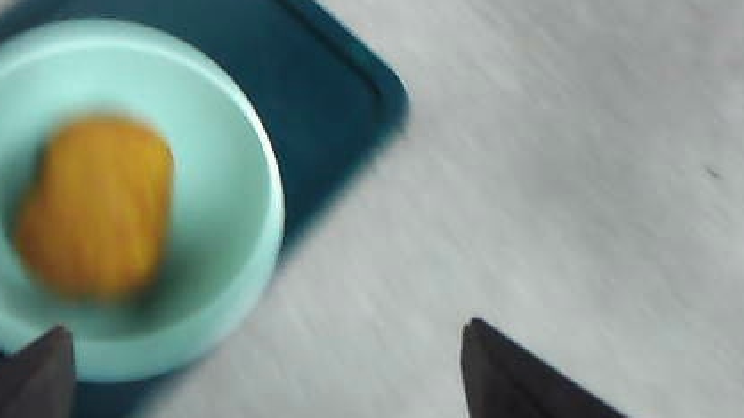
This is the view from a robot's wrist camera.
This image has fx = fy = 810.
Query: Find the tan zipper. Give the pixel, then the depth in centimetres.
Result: I don't see any tan zipper in this image.
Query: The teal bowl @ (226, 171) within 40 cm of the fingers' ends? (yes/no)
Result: Yes.
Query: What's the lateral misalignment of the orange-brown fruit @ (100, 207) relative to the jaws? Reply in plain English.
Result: 6.4 cm to the left to line up with the orange-brown fruit @ (100, 207).
